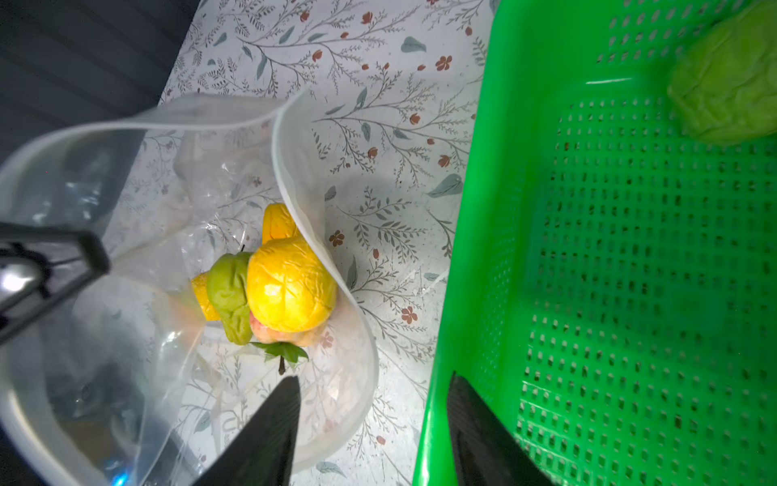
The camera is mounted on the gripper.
Could you work out how far sideways the hand needs to shift to line up with the reddish fruit at pixel <272, 333>? [inches] Use a full sentence. The lateral shift required before the jaws line up with the reddish fruit at pixel <272, 333> is 2.7 inches left.
gripper to the green basket at pixel <484, 236> move?? left right up down fwd back
[inches] Use a full sentence. The end effector reaches the green basket at pixel <484, 236> with its fingertips after moving 2.3 inches right, 0.9 inches up and 2.6 inches forward.
How far does the hand have to reach forward to get level with the yellow lemon at pixel <291, 290>? [inches] Use a full sentence. In the pointing direction, the distance still to close between the jaws and the yellow lemon at pixel <291, 290> is 2.9 inches.
Test item: indicate whether the yellow lemon at pixel <291, 290> is located left or right of the gripper. Use a full sentence. To reach the yellow lemon at pixel <291, 290>, the hand has to go left.
Is the green gourd at pixel <229, 290> less than 4.3 inches from the gripper's fingertips? nope
Tell me how much farther the gripper must advance to line up with the reddish fruit at pixel <272, 333>. [inches] Use a full sentence. The approach-axis offset between the TCP and the reddish fruit at pixel <272, 333> is 3.1 inches.
